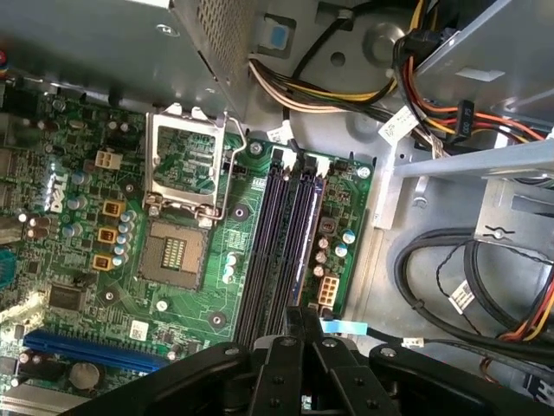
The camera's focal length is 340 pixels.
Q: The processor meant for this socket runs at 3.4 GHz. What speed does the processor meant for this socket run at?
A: 3.4 GHz
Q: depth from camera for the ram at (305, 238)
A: 8 inches
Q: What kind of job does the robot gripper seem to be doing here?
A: Assembling or taking apart a computer
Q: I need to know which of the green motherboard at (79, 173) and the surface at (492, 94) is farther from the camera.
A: the green motherboard at (79, 173)
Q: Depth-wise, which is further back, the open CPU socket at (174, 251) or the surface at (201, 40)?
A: the open CPU socket at (174, 251)
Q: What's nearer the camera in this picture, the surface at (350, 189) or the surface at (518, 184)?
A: the surface at (518, 184)
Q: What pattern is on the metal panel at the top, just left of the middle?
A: Many small holes
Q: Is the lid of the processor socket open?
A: Yes, it is raised
